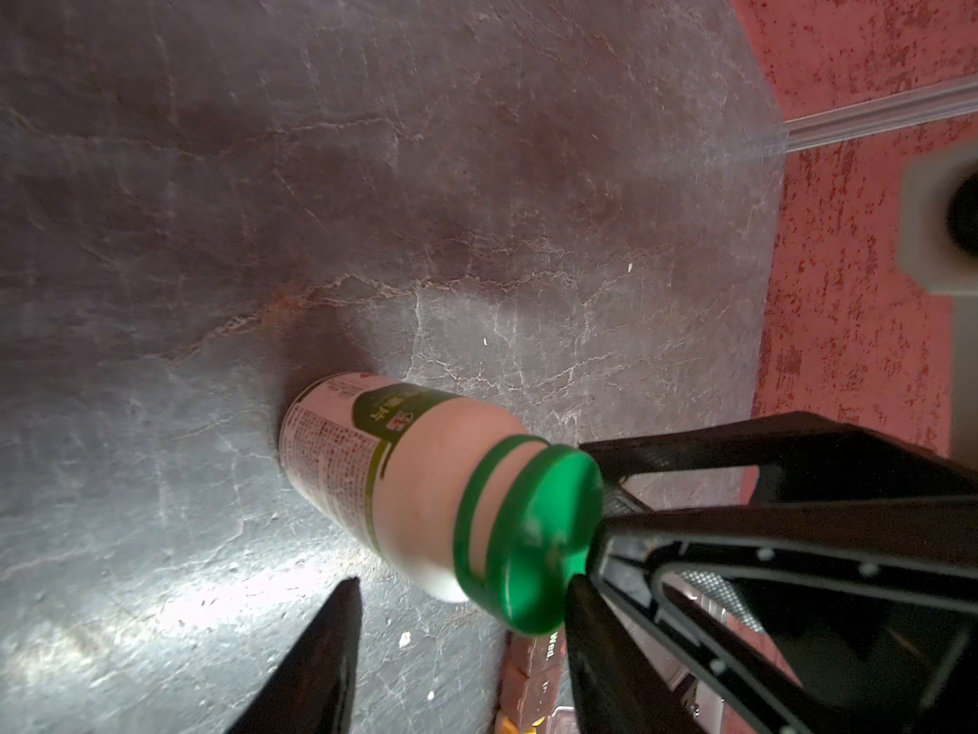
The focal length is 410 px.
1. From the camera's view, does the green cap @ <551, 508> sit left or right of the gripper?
right
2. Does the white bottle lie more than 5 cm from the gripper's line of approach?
no
